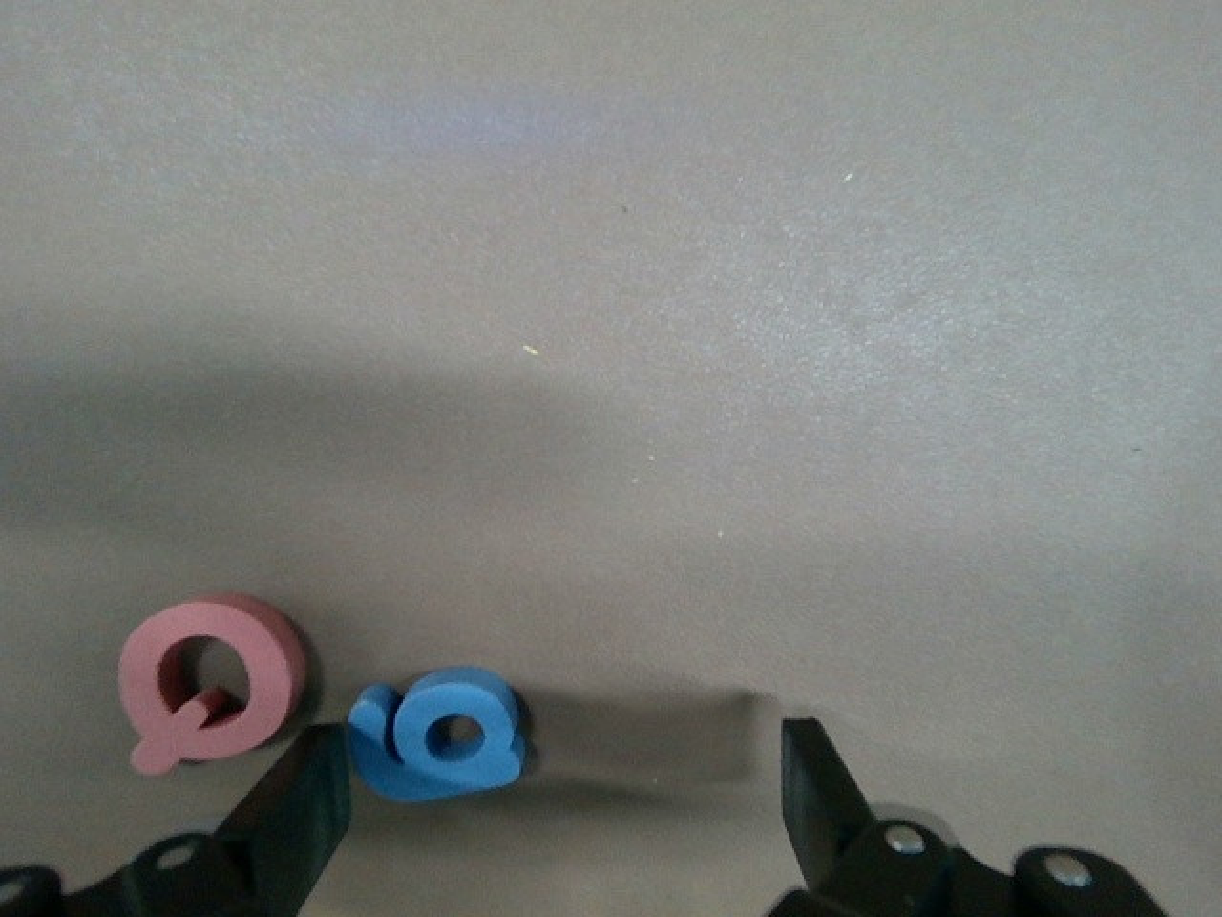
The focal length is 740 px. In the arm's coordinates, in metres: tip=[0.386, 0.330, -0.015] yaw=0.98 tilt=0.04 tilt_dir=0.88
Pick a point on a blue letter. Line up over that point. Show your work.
Blue letter: at (438, 730)
Where the gripper would land: (566, 730)
Offset right in the image ≈ -0.025 m
Offset up in the image ≈ 0.007 m
Image right, in the arm's axes = (cos(yaw), sin(yaw)) = (cos(0.98), sin(0.98)) = (0.557, 0.830)
Image up, in the arm's axes = (-sin(yaw), cos(yaw)) = (-0.830, 0.557)
Move = offset right × image right + offset up × image up = -0.025 × (0.557, 0.830) + 0.007 × (-0.830, 0.557) = (-0.020, -0.017) m
Goal = tip + move = (0.386, 0.330) + (-0.020, -0.017) = (0.366, 0.313) m
Length of the move = √((-0.020)² + (-0.017)²) = 0.026 m
Lined up before moving (within 0.02 m)? 0.026 ≥ 0.02, so no
